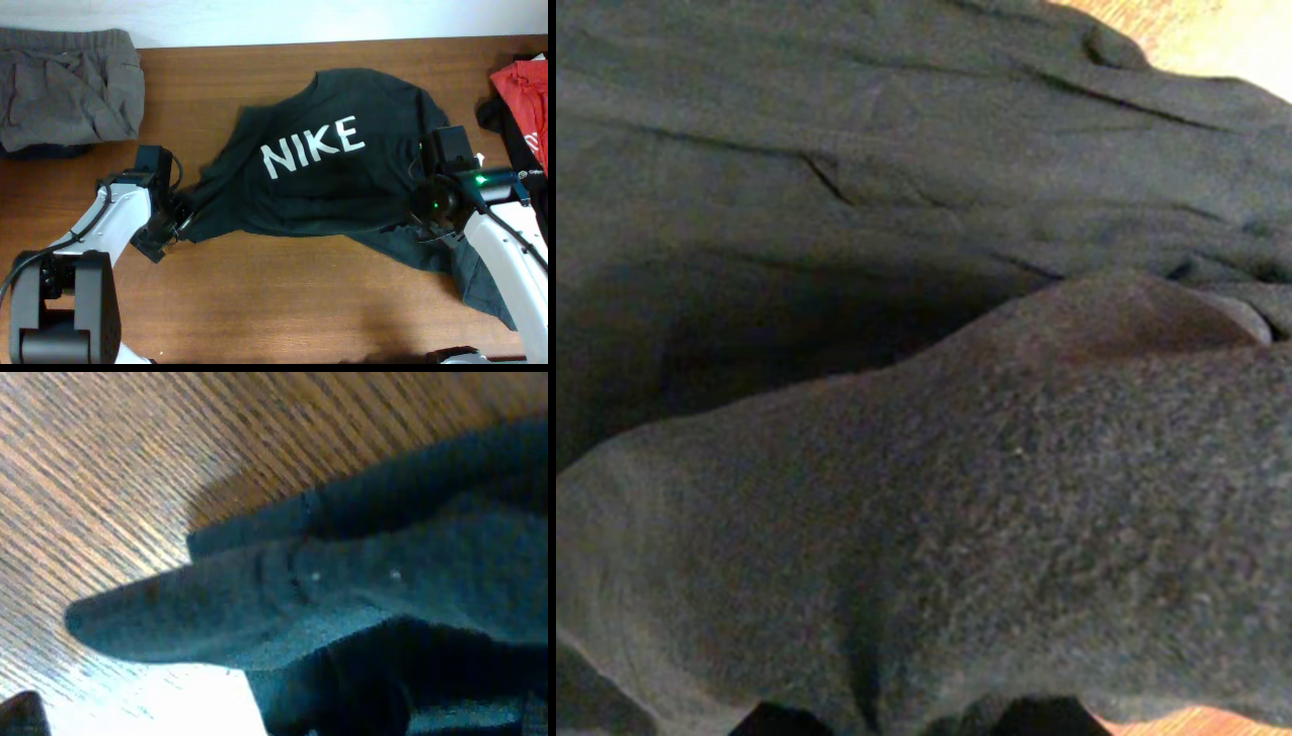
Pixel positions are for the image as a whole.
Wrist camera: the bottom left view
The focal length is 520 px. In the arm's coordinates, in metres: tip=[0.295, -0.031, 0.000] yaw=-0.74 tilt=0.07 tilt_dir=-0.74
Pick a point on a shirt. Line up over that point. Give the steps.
Shirt: at (497, 565)
Spot straight below the gripper: (282, 695)
Error right in the picture ≈ 0.031 m
Error up in the picture ≈ 0.034 m
Picture right, in the arm's axes = (cos(yaw), sin(yaw)) = (cos(-0.74), sin(-0.74)) = (0.738, -0.674)
Picture up, in the arm's axes = (-sin(yaw), cos(yaw)) = (0.674, 0.738)
Move = error right × picture right + error up × picture up = 0.031 × (0.738, -0.674) + 0.034 × (0.674, 0.738) = (0.046, 0.004) m
New position = tip + move = (0.295, -0.031) + (0.046, 0.004) = (0.341, -0.027) m
Distance to move = √(0.046² + 0.004²) = 0.046 m
Lined up before moving (within 0.02 m)? 0.046 ≥ 0.02, so no
